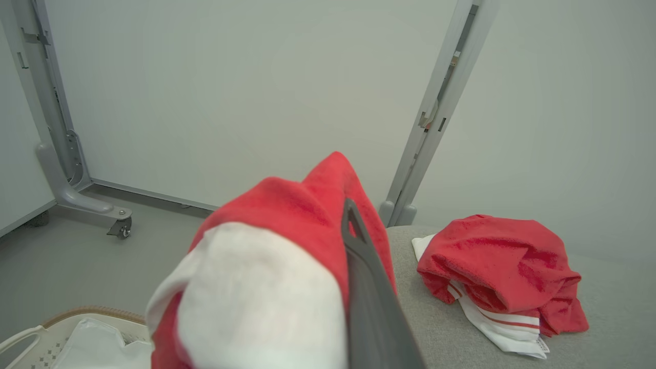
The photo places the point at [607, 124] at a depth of 579 mm.
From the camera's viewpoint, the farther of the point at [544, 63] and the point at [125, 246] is the point at [125, 246].
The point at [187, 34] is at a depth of 576 mm.
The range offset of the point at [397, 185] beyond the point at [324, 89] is 104 mm.
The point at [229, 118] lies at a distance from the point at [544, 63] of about 759 mm.
